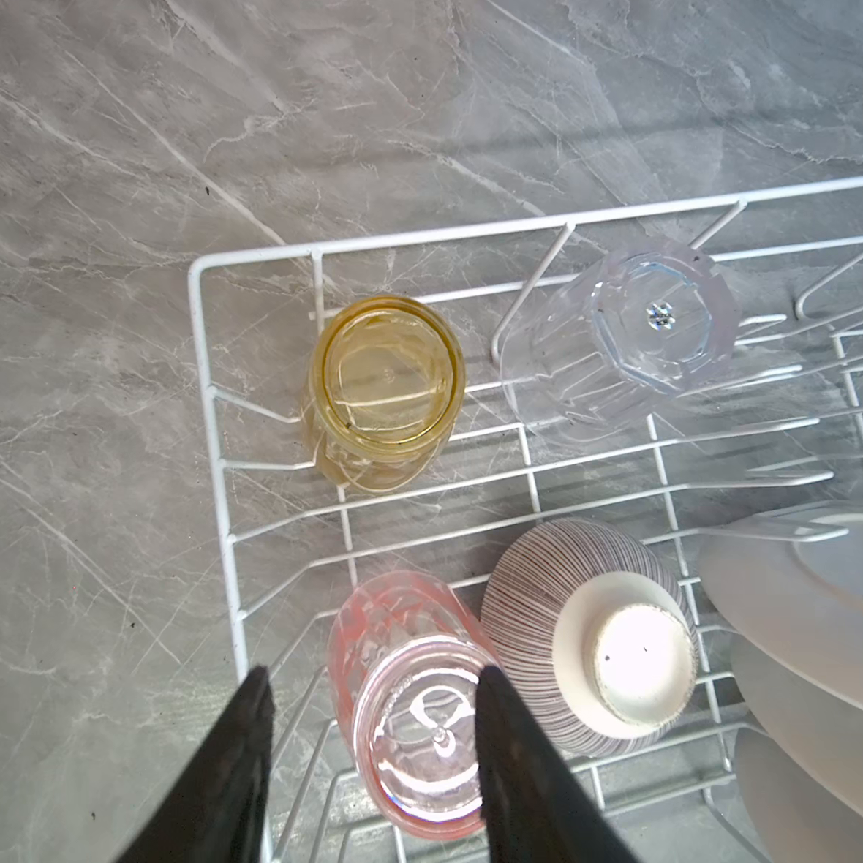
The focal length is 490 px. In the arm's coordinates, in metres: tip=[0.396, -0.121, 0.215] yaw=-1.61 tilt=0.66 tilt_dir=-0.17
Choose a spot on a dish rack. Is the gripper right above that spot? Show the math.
Dish rack: at (834, 367)
Where the gripper would land: (336, 576)
Error right in the picture ≈ 0.346 m
Error up in the picture ≈ 0.127 m
Picture right, in the arm's axes = (cos(yaw), sin(yaw)) = (cos(-1.61), sin(-1.61)) = (-0.039, -0.999)
Picture up, in the arm's axes = (-sin(yaw), cos(yaw)) = (0.999, -0.039)
Move = error right * picture right + error up * picture up = 0.346 * (-0.039, -0.999) + 0.127 * (0.999, -0.039) = (0.113, -0.351) m
Goal = tip + move = (0.396, -0.121) + (0.113, -0.351) = (0.509, -0.472) m
Distance to move = sqrt(0.113^2 + (-0.351)^2) = 0.369 m
Lined up (within 0.02 m)? 0.369 >= 0.02, so no
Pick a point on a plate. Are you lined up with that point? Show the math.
Plate: at (858, 763)
Where the gripper would land: (336, 576)
Error right in the picture ≈ 0.217 m
Error up in the picture ≈ -0.065 m
Picture right, in the arm's axes = (cos(yaw), sin(yaw)) = (cos(-1.61), sin(-1.61)) = (-0.039, -0.999)
Picture up, in the arm's axes = (-sin(yaw), cos(yaw)) = (0.999, -0.039)
Move = error right * picture right + error up * picture up = 0.217 * (-0.039, -0.999) + (-0.065) * (0.999, -0.039) = (-0.073, -0.214) m
Goal = tip + move = (0.396, -0.121) + (-0.073, -0.214) = (0.323, -0.335) m
Distance to move = sqrt((-0.073)^2 + (-0.214)^2) = 0.226 m
Lined up (within 0.02 m)? 0.226 >= 0.02, so no
